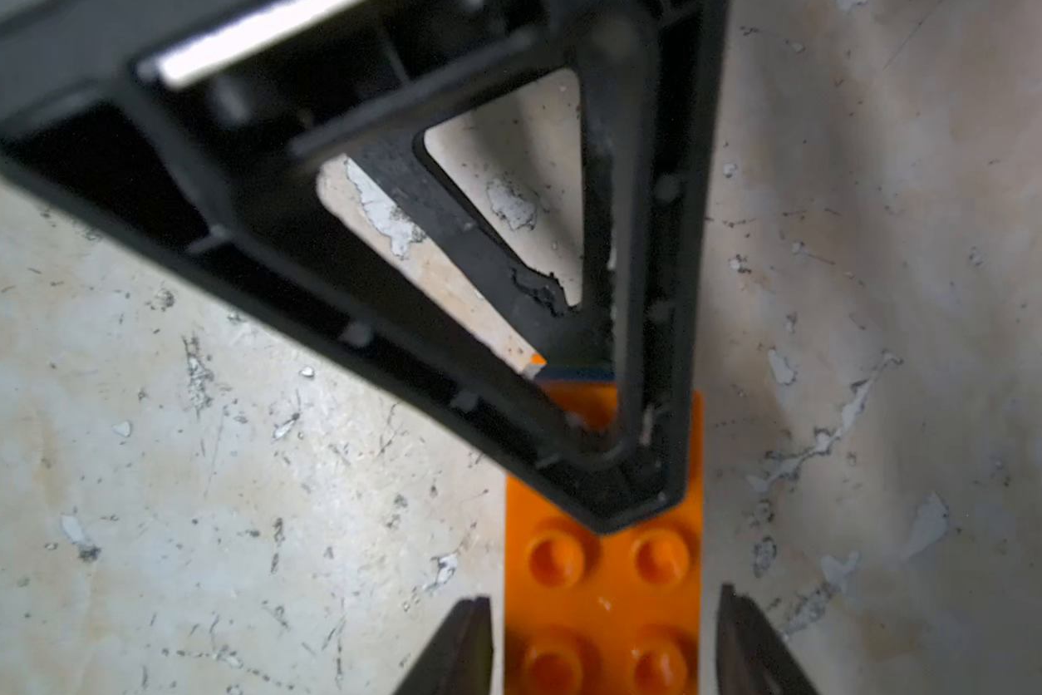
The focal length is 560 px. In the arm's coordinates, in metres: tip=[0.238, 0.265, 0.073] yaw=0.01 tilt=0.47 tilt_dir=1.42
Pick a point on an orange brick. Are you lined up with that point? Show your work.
Orange brick: pixel (604, 653)
Spot straight below the gripper: (589, 631)
Offset right in the image ~ 0.002 m
Offset up in the image ~ -0.003 m
Image right, in the arm's axes = (cos(yaw), sin(yaw)) = (cos(0.01), sin(0.01)) = (1.000, 0.010)
Image up, in the arm's axes = (-sin(yaw), cos(yaw)) = (-0.010, 1.000)
Move = offset right * image right + offset up * image up = 0.002 * (1.000, 0.010) + (-0.003) * (-0.010, 1.000) = (0.002, -0.003) m
Goal = tip + move = (0.238, 0.265) + (0.002, -0.003) = (0.240, 0.262) m
Length of the move = sqrt(0.002**2 + (-0.003)**2) = 0.004 m
Lined up (within 0.02 m)? 0.004 < 0.02, so yes
